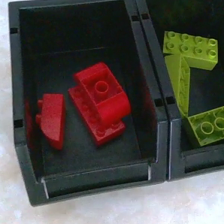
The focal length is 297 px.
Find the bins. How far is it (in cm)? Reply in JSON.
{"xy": [101, 178], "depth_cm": 25.2}
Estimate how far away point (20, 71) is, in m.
0.245
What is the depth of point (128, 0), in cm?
28.8
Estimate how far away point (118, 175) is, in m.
0.254
